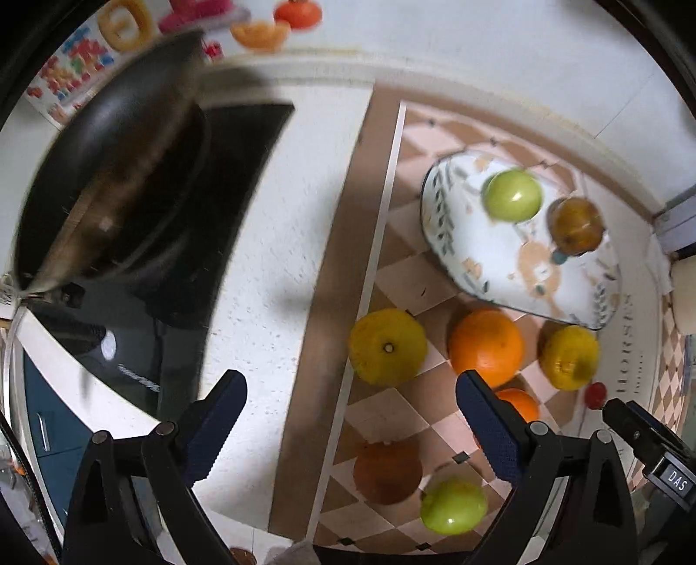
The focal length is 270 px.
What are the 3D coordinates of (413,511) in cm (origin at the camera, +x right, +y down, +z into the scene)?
(6.1, 20.8, 18.7)

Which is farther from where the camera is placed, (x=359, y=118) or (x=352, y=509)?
(x=359, y=118)

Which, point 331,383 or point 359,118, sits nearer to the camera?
point 331,383

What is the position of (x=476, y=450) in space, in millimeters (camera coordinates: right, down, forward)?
(119, 146, 198)

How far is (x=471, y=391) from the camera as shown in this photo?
93 mm

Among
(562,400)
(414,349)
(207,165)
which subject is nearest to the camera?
(414,349)

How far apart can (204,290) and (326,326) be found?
12.2 cm

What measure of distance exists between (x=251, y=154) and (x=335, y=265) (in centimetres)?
16.6

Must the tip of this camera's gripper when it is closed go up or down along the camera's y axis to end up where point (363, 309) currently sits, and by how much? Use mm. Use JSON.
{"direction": "up", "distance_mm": 22}

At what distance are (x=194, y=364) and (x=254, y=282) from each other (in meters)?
0.10

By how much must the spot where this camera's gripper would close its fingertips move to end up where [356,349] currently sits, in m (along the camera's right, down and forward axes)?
(0.006, 0.002, 0.048)

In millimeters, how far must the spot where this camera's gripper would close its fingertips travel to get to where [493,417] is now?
75

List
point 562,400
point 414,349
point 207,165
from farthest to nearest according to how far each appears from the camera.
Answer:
point 207,165, point 562,400, point 414,349

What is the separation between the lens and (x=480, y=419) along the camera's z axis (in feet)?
0.27

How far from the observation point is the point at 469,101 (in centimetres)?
26.1

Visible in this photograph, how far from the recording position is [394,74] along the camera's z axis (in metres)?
0.25

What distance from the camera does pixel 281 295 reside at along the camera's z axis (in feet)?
0.75

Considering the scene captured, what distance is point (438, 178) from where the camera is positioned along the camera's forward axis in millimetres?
223

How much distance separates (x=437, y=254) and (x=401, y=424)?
5.73 inches

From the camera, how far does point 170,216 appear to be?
188mm

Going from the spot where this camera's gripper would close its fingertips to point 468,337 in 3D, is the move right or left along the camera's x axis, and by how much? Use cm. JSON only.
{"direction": "right", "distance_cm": 8.8}

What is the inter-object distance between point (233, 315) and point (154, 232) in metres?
0.11

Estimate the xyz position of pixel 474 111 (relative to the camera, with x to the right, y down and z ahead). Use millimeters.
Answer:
(169, -246, 266)

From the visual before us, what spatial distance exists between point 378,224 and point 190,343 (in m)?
0.21

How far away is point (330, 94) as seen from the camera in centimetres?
27.4

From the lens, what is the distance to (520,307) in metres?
0.20

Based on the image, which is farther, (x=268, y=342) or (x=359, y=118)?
(x=359, y=118)
